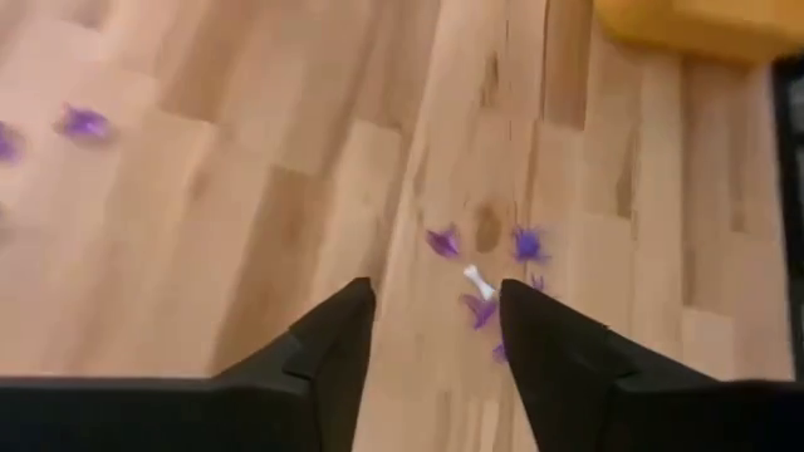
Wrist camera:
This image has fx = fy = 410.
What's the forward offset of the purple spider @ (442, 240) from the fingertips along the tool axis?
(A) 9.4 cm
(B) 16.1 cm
(B) 16.1 cm
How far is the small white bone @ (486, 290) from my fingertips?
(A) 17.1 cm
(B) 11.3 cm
(A) 17.1 cm
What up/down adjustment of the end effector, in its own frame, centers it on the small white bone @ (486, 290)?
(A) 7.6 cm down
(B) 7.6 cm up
(A) 7.6 cm down
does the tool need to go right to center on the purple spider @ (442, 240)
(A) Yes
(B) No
(A) Yes
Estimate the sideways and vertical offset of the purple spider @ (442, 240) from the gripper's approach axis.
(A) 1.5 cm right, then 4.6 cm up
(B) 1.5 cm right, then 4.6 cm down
(B) 1.5 cm right, then 4.6 cm down
